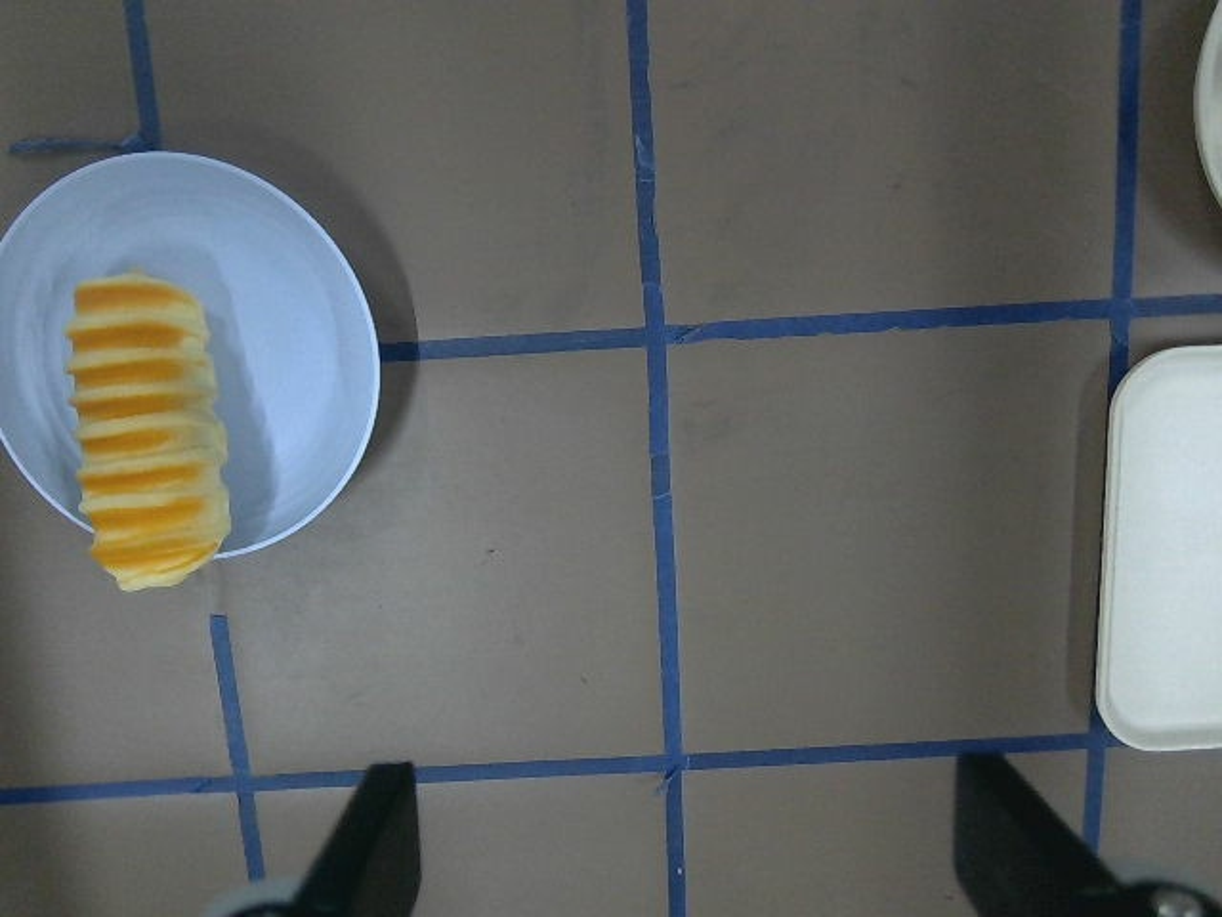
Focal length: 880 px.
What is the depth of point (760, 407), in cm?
46.3
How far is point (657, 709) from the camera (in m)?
0.496
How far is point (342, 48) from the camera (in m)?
0.431
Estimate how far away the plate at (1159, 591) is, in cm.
49.9
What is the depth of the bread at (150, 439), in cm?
42.2
